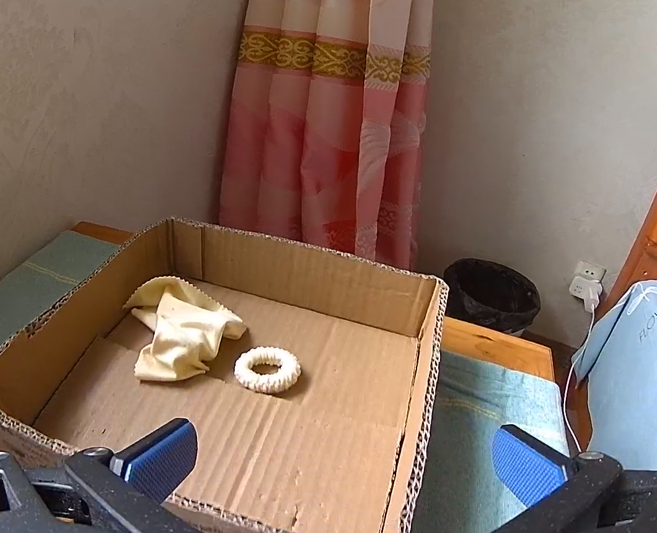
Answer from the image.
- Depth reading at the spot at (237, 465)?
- 25.9 cm
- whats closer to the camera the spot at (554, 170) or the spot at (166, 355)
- the spot at (166, 355)
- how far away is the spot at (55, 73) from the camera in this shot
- 41.0 cm
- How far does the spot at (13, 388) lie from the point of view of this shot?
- 23.7 cm
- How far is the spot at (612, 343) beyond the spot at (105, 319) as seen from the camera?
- 57.1 cm
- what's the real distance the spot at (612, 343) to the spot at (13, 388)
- 109.2 cm
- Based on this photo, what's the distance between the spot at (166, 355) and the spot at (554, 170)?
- 105.9 cm
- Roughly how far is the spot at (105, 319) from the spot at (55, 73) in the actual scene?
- 29.4 cm
